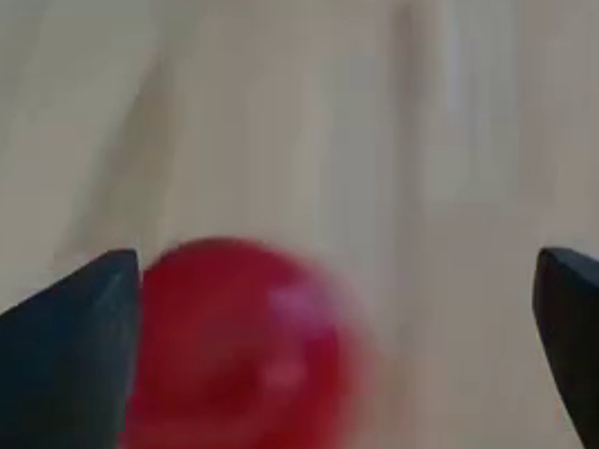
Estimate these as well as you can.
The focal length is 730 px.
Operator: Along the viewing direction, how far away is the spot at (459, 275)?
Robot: Close to 0.22 m.
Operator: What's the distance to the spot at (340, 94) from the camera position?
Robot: 0.26 m.
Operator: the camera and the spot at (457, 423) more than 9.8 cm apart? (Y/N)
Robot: Y
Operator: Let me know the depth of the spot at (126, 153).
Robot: The depth is 0.27 m.
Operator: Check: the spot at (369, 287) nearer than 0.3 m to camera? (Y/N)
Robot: Y
